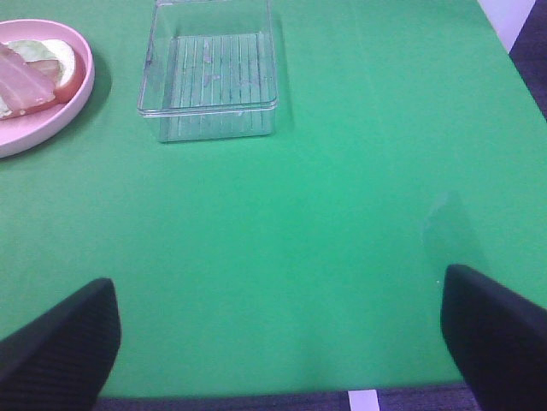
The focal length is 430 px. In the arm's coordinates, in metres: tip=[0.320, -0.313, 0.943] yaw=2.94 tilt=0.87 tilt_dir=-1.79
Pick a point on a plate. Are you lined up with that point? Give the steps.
Plate: at (23, 132)
Spot straight below the gripper: (261, 380)
Gap right in the picture: about -0.242 m
Gap up in the picture: about 0.235 m
Picture right, in the arm's axes = (cos(yaw), sin(yaw)) = (cos(2.94), sin(2.94)) = (-0.980, 0.200)
Picture up, in the arm's axes = (-sin(yaw), cos(yaw)) = (-0.200, -0.980)
Move = gap right * picture right + gap up * picture up = -0.242 * (-0.980, 0.200) + 0.235 * (-0.200, -0.980) = (0.190, -0.279) m
New position = tip + move = (0.320, -0.313) + (0.190, -0.279) = (0.510, -0.592) m
Length of the move = sqrt(0.190^2 + (-0.279)^2) = 0.338 m
Lined up (within 0.02 m)? 0.338 >= 0.02, so no
